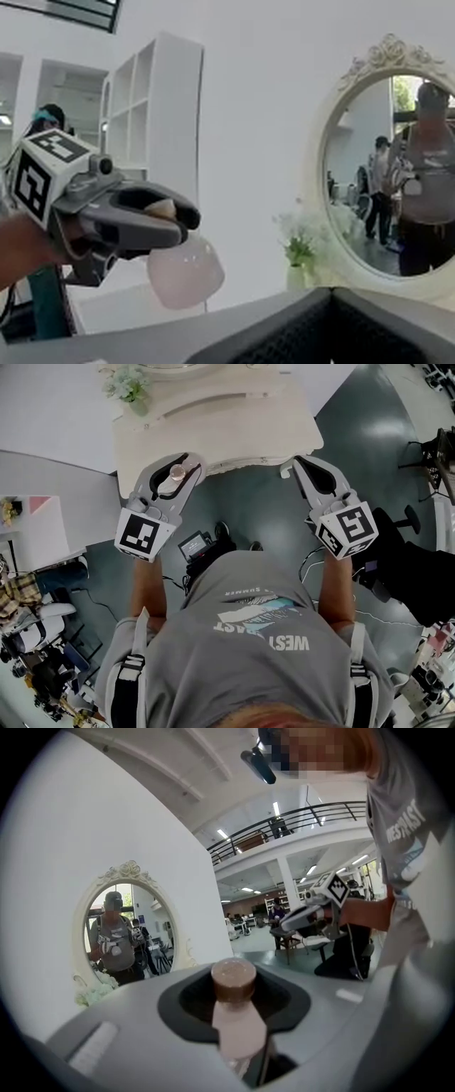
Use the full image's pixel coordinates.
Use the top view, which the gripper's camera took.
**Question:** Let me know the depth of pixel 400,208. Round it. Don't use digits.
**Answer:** Twenty-three inches

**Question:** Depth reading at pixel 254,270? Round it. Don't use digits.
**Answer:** Forty-one inches

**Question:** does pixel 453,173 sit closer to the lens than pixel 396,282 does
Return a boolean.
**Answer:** True

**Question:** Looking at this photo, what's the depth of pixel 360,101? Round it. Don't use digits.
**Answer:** Twenty-five inches

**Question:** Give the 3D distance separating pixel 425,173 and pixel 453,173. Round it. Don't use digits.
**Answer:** Three inches

